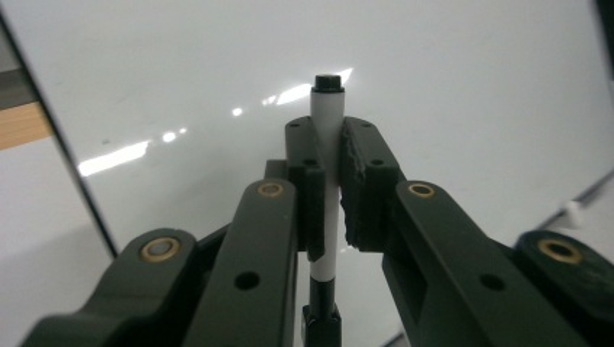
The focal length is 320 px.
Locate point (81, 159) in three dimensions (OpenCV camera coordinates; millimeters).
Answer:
(-91, -6, 125)

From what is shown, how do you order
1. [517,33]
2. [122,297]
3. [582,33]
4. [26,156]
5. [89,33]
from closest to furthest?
[122,297] → [89,33] → [517,33] → [582,33] → [26,156]

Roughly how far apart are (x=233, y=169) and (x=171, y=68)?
54 mm

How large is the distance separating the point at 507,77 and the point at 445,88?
0.204 ft

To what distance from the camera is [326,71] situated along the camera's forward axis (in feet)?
0.550

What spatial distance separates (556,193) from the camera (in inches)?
9.62

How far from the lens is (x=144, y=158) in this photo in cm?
13.5

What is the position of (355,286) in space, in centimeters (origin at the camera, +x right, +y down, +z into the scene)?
(2.6, 6.2, 17.1)

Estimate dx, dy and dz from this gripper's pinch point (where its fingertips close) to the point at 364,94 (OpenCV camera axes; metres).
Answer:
(0.027, -0.040, 0.069)

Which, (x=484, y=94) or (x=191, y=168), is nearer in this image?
(x=191, y=168)

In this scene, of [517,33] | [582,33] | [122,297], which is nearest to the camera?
[122,297]

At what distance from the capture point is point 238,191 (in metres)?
0.149

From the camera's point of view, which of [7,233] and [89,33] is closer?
[89,33]

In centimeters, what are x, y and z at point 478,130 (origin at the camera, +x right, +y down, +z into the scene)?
(11.6, -2.9, 21.2)

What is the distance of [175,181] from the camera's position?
13.9 centimetres

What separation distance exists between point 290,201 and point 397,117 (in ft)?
0.425

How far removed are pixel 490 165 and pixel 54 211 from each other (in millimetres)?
334

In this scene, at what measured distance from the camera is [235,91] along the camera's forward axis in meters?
0.151

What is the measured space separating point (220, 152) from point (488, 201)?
18.0 centimetres

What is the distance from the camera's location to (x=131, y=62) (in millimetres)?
135

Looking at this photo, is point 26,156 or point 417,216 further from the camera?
point 26,156

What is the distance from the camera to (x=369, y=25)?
0.181 metres

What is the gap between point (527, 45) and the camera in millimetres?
233

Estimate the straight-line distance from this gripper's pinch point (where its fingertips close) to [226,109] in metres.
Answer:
0.065

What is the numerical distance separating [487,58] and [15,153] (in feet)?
1.322

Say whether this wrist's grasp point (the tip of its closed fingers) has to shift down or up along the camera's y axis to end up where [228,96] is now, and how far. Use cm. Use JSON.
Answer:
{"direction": "up", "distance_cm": 3.3}

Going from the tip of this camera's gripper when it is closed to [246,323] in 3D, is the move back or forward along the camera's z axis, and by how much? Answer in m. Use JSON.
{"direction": "back", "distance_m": 0.060}
